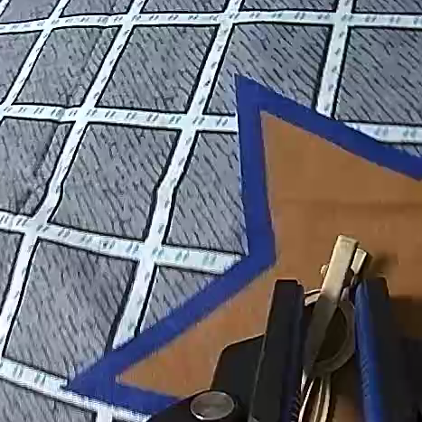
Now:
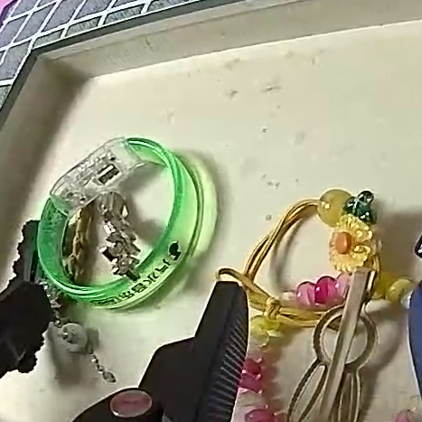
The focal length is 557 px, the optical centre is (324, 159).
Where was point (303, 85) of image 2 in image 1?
out of view
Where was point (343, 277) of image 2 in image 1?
out of view
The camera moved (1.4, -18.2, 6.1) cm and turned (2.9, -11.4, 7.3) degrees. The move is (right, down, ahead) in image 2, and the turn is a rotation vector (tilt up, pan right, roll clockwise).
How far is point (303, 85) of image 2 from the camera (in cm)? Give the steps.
In image 1: out of view, so can't triangulate
Depth by eye ~ 24.4 cm
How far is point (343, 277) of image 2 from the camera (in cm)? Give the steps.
In image 1: out of view, so can't triangulate
Depth by eye ~ 17.9 cm
